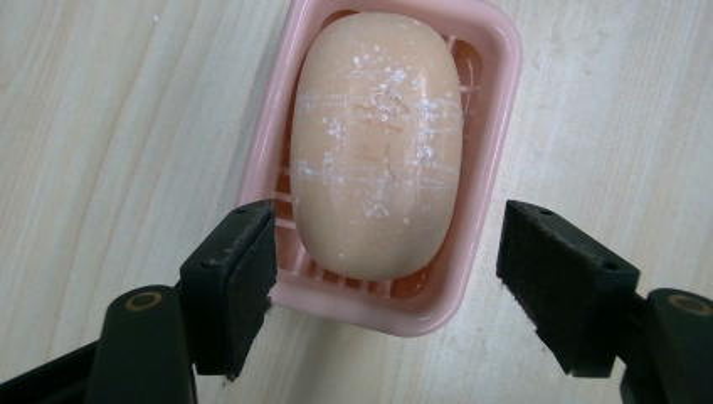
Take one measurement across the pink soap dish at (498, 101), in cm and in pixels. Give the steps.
Actual size ≈ 8.4 cm
Edges: (257, 122), (494, 181)
Size in the image = √((494 - 257)² + (181 - 122)²) = 244 px
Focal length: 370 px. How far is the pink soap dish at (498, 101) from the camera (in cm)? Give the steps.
Depth = focal length × actual size / size in the image = 370 × 8.4 / 244 = 12.7 cm
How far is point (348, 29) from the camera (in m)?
0.12
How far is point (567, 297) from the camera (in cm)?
7.3
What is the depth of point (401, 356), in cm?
15.8
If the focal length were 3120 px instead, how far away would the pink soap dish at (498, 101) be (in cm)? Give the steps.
Depth = focal length × actual size / size in the image = 3120 × 8.4 / 244 = 107.4 cm
